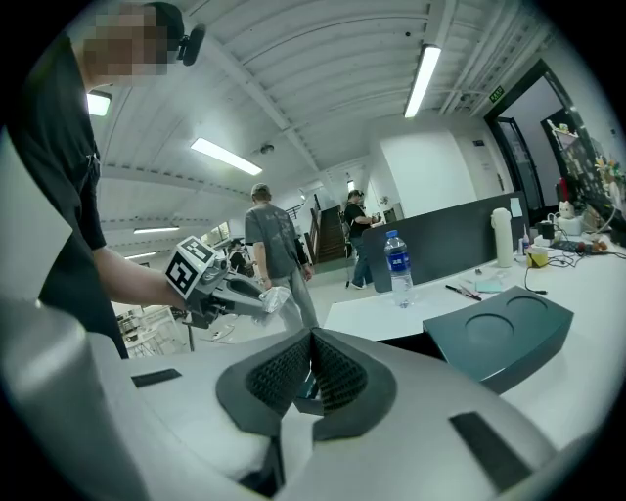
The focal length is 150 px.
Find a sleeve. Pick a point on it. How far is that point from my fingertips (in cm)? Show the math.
Where the fingertips would meet: at (303, 321), depth ≈ 10.7 cm
Sleeve: at (252, 232), depth ≈ 117.4 cm
Forward = object depth - fingertip depth = 117.4 - 10.7 = 106.7 cm
Right of the fingertips ≈ -49.3 cm
Down from the fingertips ≈ -21.4 cm
Total distance = sqrt(forward^2 + right^2 + down^2) = sqrt(106.7^2 + (-49.3)^2 + (-21.4)^2) = 119.5 cm
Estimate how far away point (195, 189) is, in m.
2.30
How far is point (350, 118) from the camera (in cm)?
191.3
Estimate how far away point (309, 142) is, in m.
2.36
